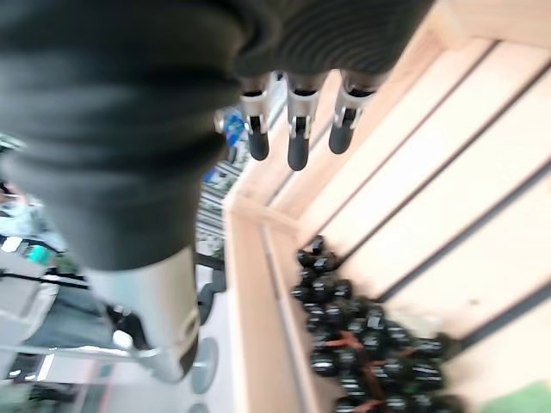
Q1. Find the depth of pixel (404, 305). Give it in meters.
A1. Roughly 0.226 m from the viewpoint.

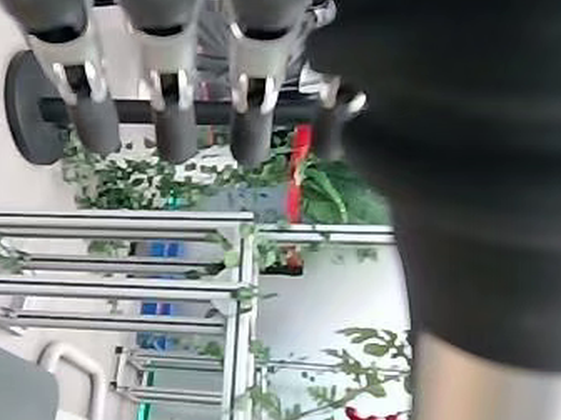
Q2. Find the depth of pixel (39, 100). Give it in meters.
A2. Roughly 1.592 m from the viewpoint.

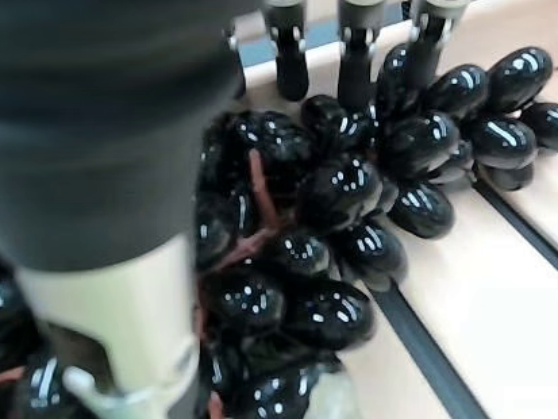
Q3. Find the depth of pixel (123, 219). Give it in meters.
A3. Roughly 0.061 m from the viewpoint.

